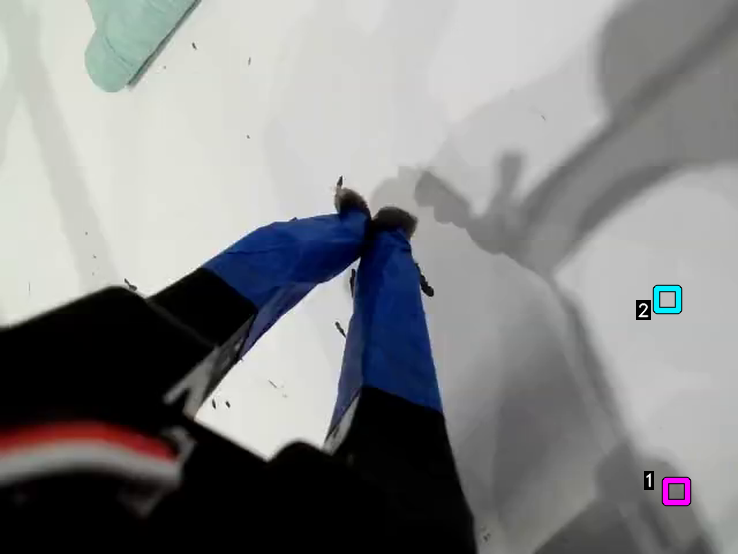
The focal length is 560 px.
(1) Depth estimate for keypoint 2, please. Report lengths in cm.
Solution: 15.0 cm
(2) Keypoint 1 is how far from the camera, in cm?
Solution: 15.7 cm
